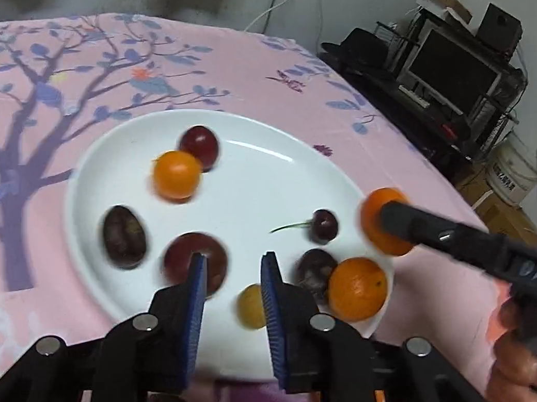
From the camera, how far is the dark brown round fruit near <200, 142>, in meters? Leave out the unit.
0.27
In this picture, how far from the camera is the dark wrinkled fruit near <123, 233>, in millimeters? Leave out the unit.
184
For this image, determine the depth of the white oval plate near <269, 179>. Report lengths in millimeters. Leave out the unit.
312
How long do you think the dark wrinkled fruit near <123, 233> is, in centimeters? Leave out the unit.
4
